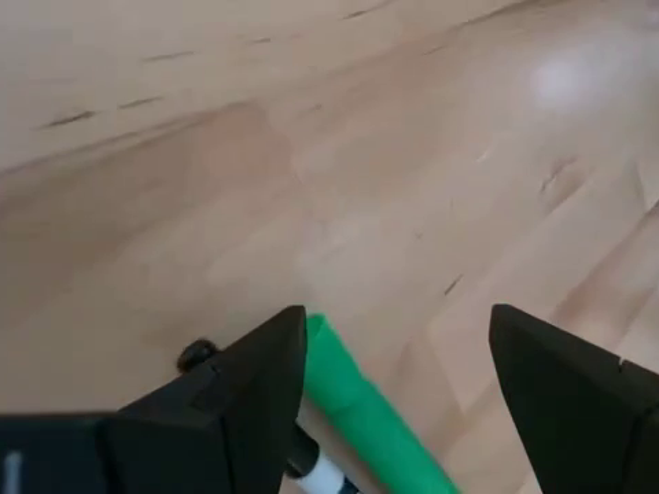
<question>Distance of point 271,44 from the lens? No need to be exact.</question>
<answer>13 cm</answer>
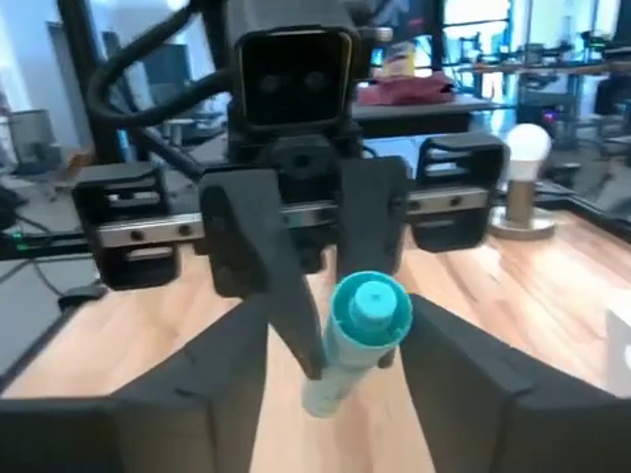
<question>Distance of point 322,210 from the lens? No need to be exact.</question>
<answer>19 cm</answer>
